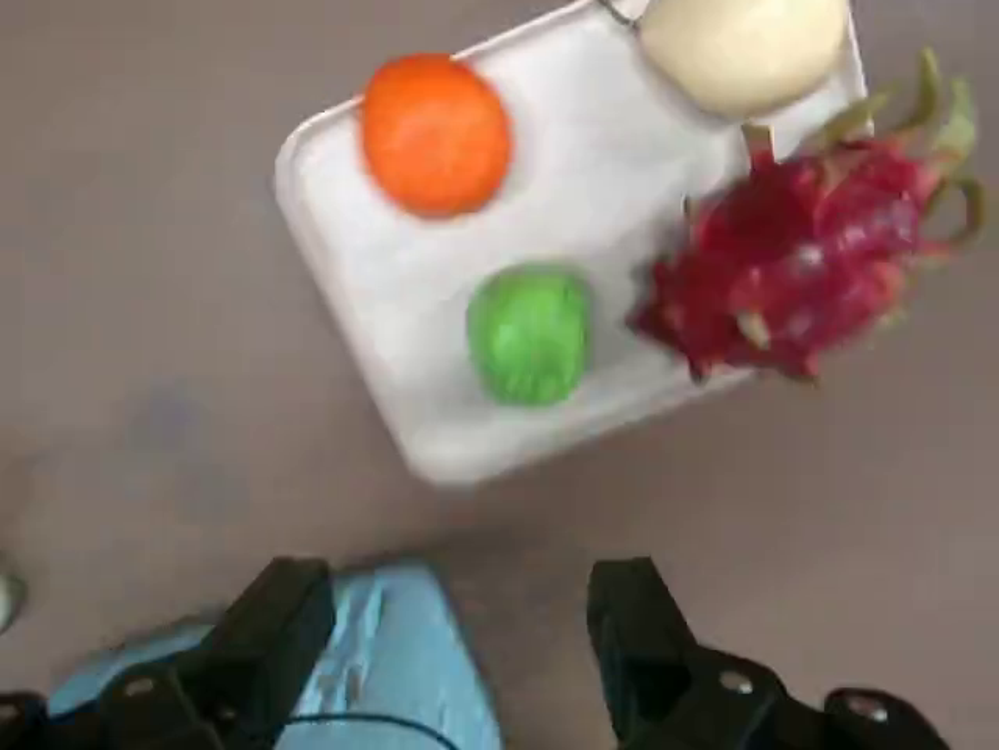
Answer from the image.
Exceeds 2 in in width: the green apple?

yes

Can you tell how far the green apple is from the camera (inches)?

about 11.3 in

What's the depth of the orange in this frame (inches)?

about 10.1 in

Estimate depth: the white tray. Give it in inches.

about 13.3 in

